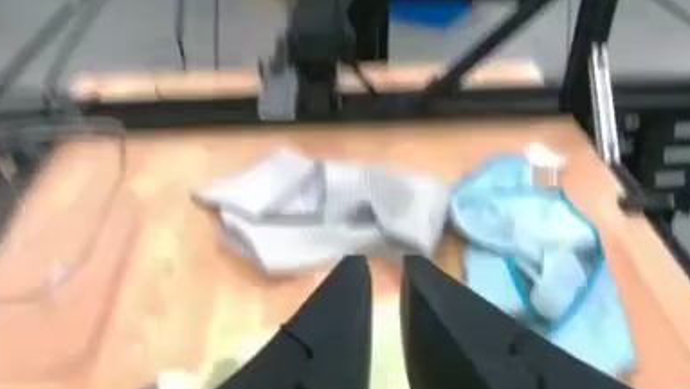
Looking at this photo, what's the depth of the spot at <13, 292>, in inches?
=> 22.0in
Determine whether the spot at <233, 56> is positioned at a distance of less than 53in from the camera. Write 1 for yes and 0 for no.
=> 0
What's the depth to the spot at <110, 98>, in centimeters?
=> 84.8cm
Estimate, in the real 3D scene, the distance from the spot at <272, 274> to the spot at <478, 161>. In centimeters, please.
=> 30.8cm
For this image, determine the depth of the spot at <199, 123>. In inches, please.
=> 31.3in
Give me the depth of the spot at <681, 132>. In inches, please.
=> 32.9in
